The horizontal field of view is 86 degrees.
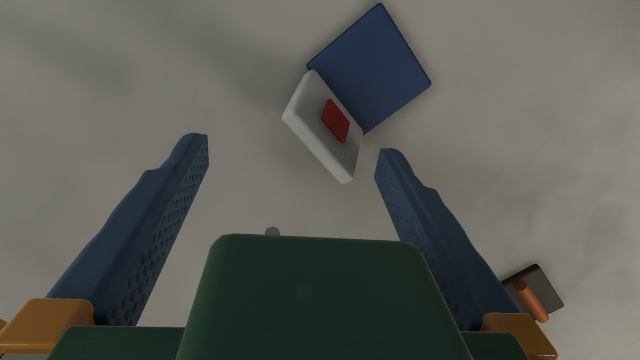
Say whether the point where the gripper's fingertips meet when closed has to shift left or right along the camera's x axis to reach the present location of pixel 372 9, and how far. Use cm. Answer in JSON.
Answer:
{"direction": "right", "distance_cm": 3.8}

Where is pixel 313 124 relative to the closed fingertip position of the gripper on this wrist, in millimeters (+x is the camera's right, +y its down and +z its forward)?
(9, -14, -12)

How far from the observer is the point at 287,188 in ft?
0.72

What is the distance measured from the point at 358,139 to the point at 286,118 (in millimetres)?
51

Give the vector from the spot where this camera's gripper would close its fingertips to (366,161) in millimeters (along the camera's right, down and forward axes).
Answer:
(41, 0, 46)

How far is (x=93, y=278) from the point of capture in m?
0.08

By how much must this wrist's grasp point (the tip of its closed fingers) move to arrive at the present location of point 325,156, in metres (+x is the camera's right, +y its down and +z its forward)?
(0.015, 0.000, -0.008)

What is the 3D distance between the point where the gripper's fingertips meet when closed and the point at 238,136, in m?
0.05

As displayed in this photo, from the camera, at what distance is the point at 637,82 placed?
0.20m

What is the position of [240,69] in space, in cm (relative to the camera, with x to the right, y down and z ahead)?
(-4.2, -5.8, 18.2)

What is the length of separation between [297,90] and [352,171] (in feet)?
0.15

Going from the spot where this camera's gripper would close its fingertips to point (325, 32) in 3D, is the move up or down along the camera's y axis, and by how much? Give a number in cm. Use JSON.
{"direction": "up", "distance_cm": 6.4}

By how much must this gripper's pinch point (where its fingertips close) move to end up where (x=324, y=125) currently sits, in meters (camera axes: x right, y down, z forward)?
(0.014, -0.015, -0.004)

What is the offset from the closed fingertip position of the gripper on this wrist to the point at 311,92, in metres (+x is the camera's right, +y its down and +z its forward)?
(0.008, -0.031, -0.002)

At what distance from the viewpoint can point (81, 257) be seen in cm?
8.4

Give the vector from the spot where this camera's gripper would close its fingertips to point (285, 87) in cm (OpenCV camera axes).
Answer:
(-0.7, -3.9, 2.1)

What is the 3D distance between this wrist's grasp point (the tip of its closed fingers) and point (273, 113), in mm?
40

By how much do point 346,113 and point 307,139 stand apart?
0.04 meters

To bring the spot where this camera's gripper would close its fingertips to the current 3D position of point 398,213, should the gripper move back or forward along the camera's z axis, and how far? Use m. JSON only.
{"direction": "back", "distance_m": 0.031}

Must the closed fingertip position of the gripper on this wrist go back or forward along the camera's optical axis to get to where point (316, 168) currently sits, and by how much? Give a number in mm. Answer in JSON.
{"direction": "forward", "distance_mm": 47}
